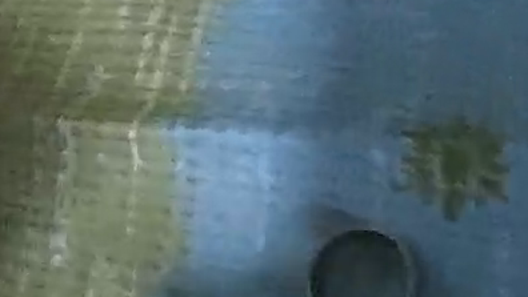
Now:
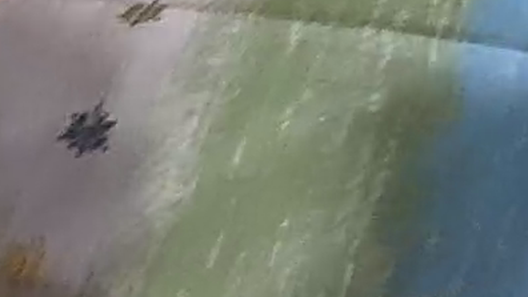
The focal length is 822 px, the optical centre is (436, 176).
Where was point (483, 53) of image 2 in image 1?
[221, 135]
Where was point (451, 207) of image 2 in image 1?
out of view
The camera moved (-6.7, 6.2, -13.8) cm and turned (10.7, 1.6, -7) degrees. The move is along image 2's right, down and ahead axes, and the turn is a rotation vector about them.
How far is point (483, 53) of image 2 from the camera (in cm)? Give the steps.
Same point in image 1: (221, 135)
Lens distortion: too large to triangulate
Depth by eye ≈ 30.3 cm
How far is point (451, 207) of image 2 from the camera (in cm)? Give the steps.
Same point in image 1: out of view, so can't triangulate
Depth by eye ≈ 27.4 cm
